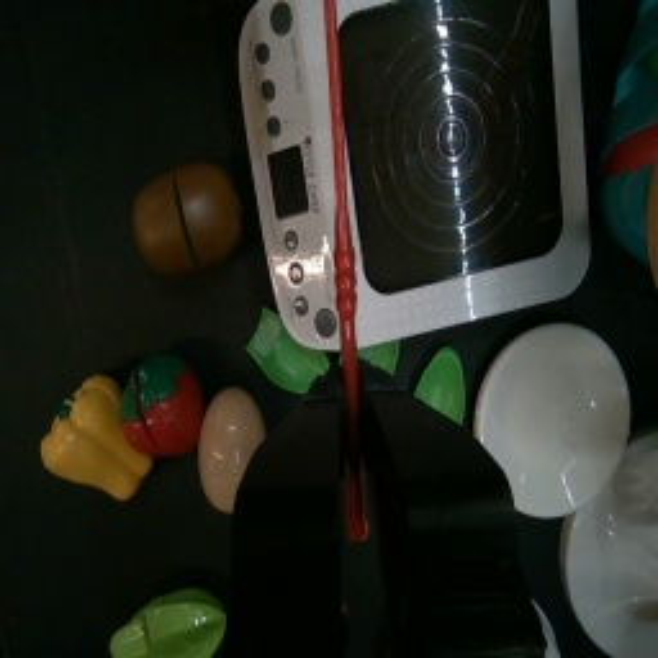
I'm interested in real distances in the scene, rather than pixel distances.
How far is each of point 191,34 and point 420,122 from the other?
5.80 inches

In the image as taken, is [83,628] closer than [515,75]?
No

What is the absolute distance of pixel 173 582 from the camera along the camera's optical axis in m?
0.285

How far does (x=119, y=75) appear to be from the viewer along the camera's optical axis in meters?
0.252

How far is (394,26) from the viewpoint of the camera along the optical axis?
0.732 feet

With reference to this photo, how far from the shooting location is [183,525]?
0.923 feet

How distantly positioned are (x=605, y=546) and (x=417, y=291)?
203 millimetres

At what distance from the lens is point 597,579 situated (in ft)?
0.949

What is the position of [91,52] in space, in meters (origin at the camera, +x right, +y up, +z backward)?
(-0.149, 0.131, -0.250)

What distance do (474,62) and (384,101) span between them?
54 mm

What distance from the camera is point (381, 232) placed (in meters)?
0.238

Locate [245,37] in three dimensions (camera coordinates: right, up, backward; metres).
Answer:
(-0.046, 0.123, -0.224)

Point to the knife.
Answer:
(340, 260)

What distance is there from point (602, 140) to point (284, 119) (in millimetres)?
198

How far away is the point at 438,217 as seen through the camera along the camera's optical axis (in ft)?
0.780

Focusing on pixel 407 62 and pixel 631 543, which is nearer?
pixel 407 62

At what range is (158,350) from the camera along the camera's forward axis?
270 mm
